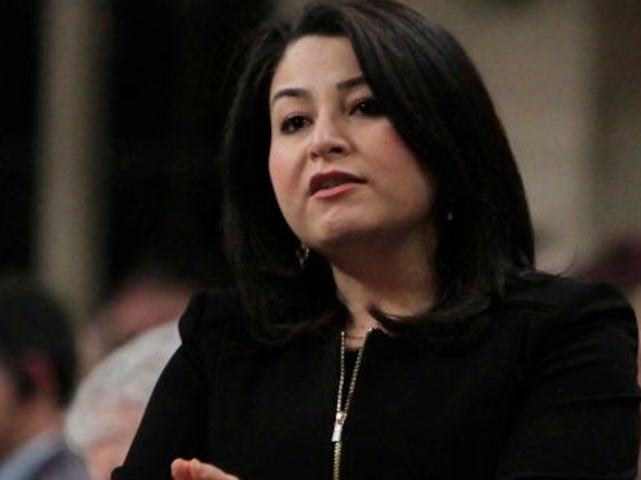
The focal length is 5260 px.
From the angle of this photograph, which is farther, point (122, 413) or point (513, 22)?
point (513, 22)

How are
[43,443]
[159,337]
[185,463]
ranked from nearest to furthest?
[185,463], [159,337], [43,443]

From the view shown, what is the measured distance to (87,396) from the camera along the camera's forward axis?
9.27 metres

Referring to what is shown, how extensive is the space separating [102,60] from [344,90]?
17.7m

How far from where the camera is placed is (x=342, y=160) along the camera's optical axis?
19.8 feet

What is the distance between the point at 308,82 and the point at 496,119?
23 cm

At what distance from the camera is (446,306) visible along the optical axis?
6.08m

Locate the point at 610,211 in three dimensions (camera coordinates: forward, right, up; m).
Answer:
(21.70, 1.20, 0.12)

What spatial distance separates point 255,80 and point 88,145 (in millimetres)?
17369

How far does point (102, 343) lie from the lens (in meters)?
15.8

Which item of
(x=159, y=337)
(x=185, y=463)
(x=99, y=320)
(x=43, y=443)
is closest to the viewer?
(x=185, y=463)

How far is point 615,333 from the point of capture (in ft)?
19.6

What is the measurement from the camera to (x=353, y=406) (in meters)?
6.02

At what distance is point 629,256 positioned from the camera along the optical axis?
1599cm

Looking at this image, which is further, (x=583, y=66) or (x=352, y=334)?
(x=583, y=66)

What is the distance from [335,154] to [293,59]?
0.69 feet

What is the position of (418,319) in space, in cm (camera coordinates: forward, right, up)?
(604, 11, -9)

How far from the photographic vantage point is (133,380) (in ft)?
28.4

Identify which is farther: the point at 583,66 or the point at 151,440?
the point at 583,66

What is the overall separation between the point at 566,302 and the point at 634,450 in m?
0.21

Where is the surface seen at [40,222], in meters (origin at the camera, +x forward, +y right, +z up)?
(23.89, -1.27, 0.08)

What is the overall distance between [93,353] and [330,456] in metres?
9.85

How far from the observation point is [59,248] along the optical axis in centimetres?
2355
